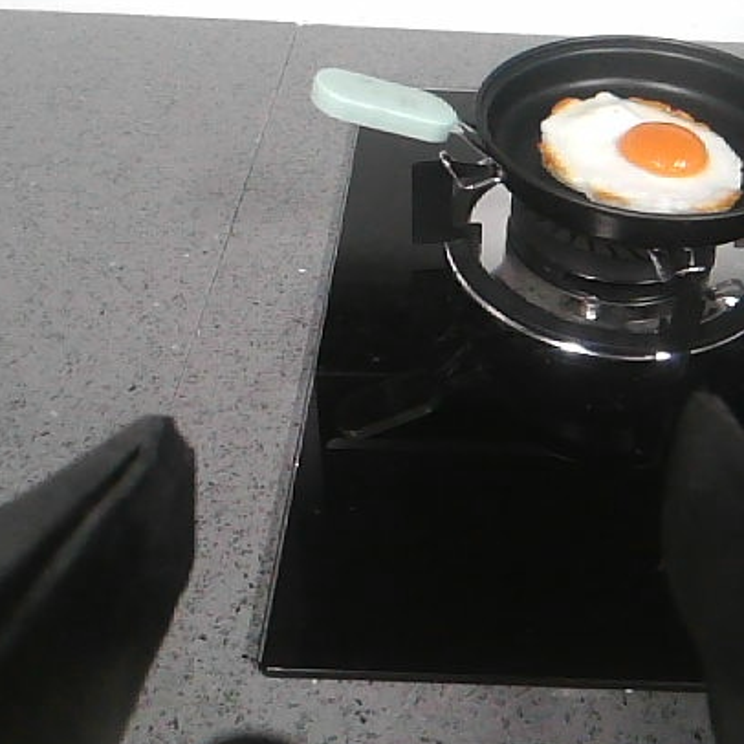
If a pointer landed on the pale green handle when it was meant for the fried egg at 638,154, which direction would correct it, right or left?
right

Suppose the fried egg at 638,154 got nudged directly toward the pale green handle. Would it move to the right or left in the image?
left

